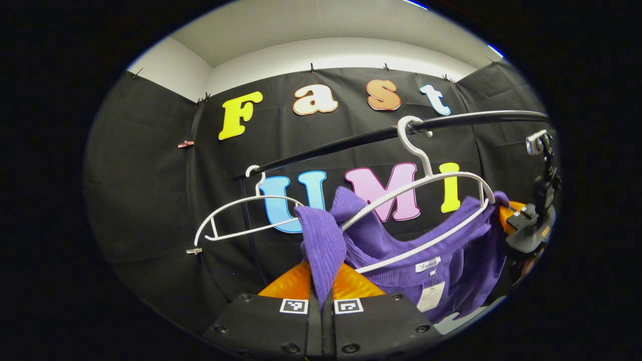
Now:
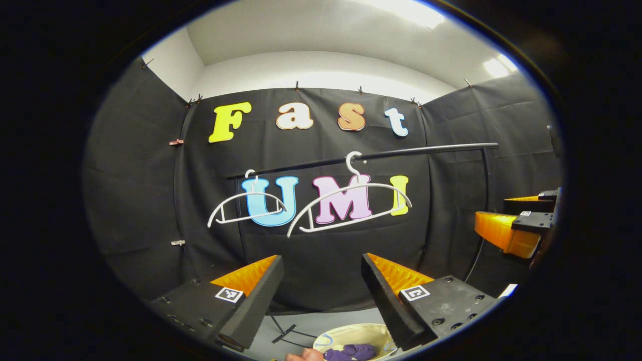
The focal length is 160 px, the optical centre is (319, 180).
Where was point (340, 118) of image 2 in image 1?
[369, 96]
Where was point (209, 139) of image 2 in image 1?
[219, 136]
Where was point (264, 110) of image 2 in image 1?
[277, 97]
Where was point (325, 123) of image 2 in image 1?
[353, 104]
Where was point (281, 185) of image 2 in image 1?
[305, 182]
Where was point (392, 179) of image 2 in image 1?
[441, 168]
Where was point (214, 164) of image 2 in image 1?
[227, 163]
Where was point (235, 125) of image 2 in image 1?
[247, 117]
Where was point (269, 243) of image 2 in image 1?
[293, 251]
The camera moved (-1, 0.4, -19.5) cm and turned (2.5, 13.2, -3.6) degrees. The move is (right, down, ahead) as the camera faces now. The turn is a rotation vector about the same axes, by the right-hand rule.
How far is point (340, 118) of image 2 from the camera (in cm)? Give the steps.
In image 1: (369, 96)
Lens distortion: too large to triangulate
Estimated depth ≈ 99.7 cm
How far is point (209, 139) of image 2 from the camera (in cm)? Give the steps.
In image 1: (219, 136)
Lens distortion: too large to triangulate
Estimated depth ≈ 82.0 cm
